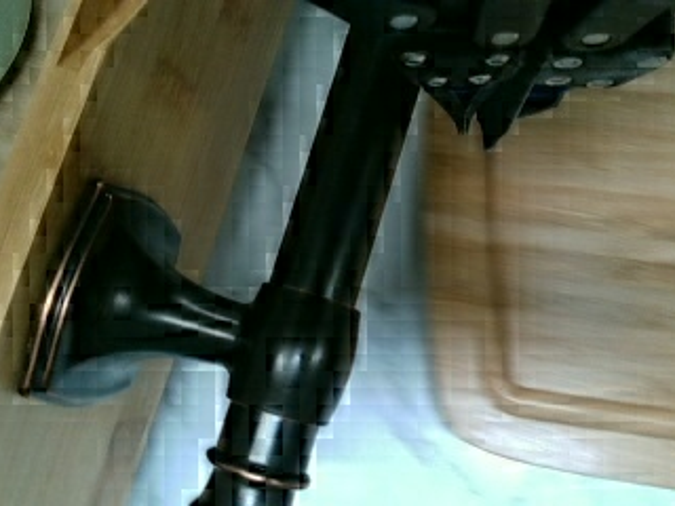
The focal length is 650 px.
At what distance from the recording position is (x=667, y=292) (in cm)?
21.4

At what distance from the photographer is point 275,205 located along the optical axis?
247 mm

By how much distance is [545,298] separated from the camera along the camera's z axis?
0.720 ft

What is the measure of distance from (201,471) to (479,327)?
114 mm

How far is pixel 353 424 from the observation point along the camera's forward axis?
233mm

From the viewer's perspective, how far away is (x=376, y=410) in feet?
0.762

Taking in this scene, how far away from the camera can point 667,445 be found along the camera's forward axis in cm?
20.9

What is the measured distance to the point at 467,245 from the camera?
0.738ft

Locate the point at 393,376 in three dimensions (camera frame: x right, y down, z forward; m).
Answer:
(0.020, 0.044, 0.232)

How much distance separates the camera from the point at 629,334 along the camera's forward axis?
0.215m

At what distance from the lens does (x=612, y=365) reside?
0.214 metres

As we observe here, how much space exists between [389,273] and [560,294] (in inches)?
2.35

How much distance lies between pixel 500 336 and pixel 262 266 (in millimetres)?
91

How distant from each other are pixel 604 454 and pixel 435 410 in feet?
0.185

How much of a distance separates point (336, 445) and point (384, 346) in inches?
1.54

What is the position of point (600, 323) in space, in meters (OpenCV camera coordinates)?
(0.088, 0.024, 0.216)

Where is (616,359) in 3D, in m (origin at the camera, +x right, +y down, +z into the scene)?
(0.092, 0.035, 0.214)

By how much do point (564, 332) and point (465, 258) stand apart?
0.134 feet
